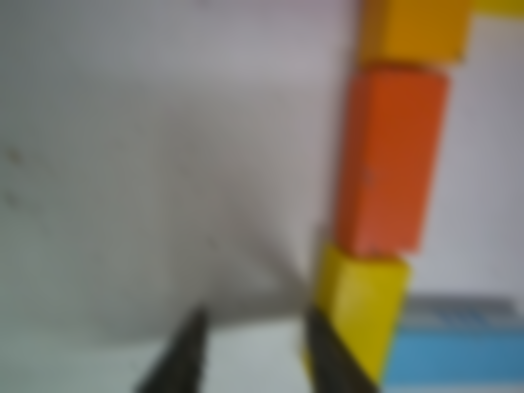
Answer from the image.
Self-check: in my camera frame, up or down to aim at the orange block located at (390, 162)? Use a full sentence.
Go up to aim at the orange block located at (390, 162).

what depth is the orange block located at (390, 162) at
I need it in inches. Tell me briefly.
3.0 inches from the camera.

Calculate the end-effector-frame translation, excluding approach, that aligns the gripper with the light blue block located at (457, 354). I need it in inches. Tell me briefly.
Move 3.6 inches right and 0.8 inches down.

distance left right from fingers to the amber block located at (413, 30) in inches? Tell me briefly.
About 1.8 inches right.

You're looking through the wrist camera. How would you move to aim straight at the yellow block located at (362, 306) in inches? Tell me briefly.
Go 1.6 inches right and 0.5 inches up.

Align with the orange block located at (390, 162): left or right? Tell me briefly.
Right.

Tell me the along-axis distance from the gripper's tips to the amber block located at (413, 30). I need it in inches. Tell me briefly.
0.7 inches.

